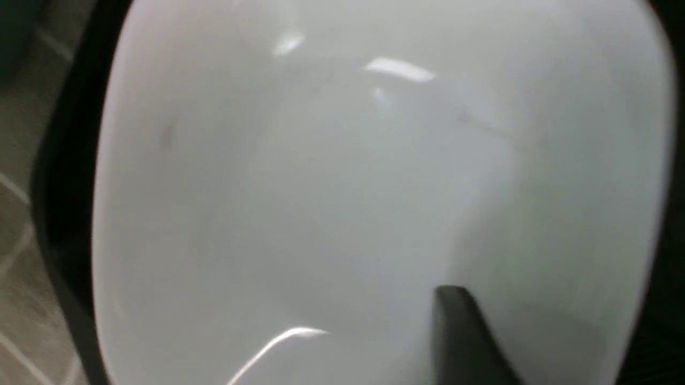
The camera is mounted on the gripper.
> What is the distance between the spot at (525,255) and the spot at (74,338), measured point to point? In m, please.
0.128 metres
> Would you say the spot at (664,71) sits under 0.14 metres away from the camera?
Yes
> From the camera, how far is the spot at (74,338)? In m, please.
0.141 metres
> What is the distance between the camera and the spot at (525,255)? In m, please.
0.119 metres
> hey which is further back, the spot at (81,93) or the spot at (594,195)
The spot at (81,93)
> Where along the depth axis is the spot at (631,117), counting from the camera? In m, please.
0.112 metres
> Along the viewing direction, how far away is the spot at (435,290)? In m, please.
0.122 metres
